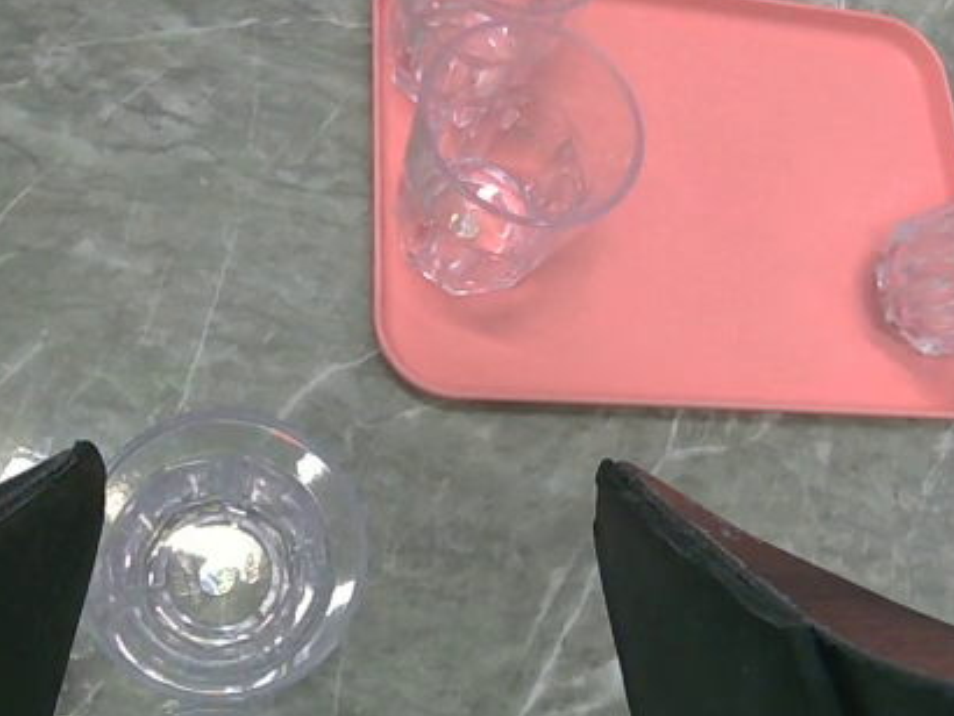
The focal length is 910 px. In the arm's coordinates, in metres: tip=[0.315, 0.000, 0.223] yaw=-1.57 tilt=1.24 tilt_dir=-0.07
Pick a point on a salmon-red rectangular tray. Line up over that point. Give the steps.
Salmon-red rectangular tray: at (801, 131)
Spot straight below the gripper: (251, 599)
Offset right in the image ≈ 0.259 m
Offset up in the image ≈ 0.237 m
Image right, in the arm's axes = (cos(yaw), sin(yaw)) = (cos(-1.57), sin(-1.57)) = (0.001, -1.000)
Image up, in the arm's axes = (-sin(yaw), cos(yaw)) = (1.000, 0.001)
Move = offset right · image right + offset up · image up = 0.259 · (0.001, -1.000) + 0.237 · (1.000, 0.001) = (0.237, -0.259) m
Goal = tip + move = (0.315, 0.000) + (0.237, -0.259) = (0.552, -0.259) m
Distance to move = √(0.237² + (-0.259)²) = 0.351 m
Lined up before the move (within 0.02 m)? 0.351 ≥ 0.02, so no
